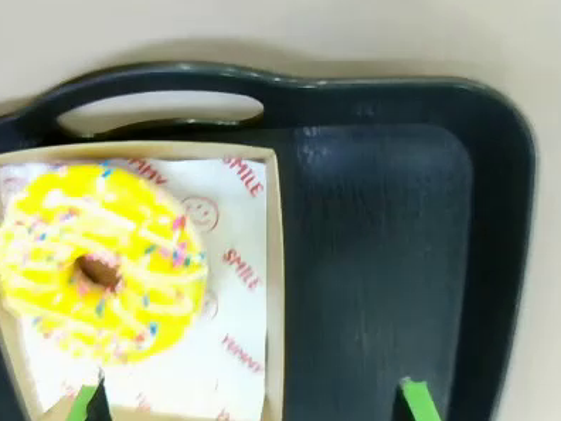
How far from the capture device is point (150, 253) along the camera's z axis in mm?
186

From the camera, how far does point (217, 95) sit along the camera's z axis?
0.647 ft

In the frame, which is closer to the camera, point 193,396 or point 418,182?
point 418,182

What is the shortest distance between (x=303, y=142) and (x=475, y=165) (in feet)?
0.232

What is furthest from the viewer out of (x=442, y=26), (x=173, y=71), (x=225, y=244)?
(x=225, y=244)

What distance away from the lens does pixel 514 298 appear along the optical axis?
0.192 metres

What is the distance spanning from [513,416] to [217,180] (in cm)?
20.2

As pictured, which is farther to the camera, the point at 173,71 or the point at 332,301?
the point at 332,301

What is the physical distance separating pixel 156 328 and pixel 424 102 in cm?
13.6

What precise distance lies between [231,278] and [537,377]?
16.9 centimetres

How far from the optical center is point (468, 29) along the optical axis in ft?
0.616

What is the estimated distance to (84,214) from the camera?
0.180 meters

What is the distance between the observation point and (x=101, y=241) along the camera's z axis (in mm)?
184

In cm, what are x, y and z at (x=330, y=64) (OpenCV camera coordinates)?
(2.0, -5.8, 19.8)

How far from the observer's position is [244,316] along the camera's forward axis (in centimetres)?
22.3

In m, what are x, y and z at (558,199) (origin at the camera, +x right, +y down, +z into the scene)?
(0.124, -0.007, 0.207)

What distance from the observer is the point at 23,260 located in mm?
189

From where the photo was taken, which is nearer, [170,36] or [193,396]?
[170,36]

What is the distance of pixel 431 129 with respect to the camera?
199 millimetres

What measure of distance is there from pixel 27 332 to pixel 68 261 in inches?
2.36

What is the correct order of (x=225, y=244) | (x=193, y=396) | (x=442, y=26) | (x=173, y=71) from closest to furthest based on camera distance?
1. (x=173, y=71)
2. (x=442, y=26)
3. (x=225, y=244)
4. (x=193, y=396)

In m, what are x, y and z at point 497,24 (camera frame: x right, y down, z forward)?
(0.088, -0.075, 0.186)

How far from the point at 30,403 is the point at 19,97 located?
155mm
